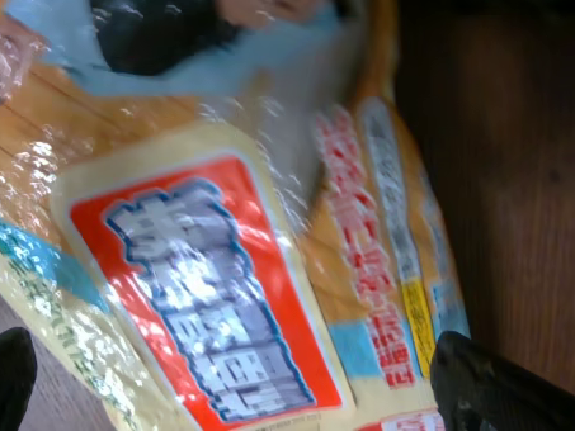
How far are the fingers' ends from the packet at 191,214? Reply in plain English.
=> 33 mm, roughly.
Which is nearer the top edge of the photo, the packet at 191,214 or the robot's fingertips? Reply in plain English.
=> The packet at 191,214 is closer to the top edge than the robot's fingertips.
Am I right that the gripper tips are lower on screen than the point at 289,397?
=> No.
